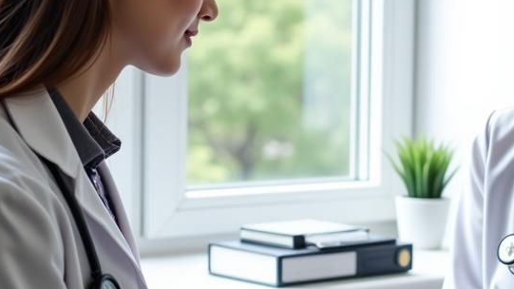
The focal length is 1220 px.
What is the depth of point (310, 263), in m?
2.21
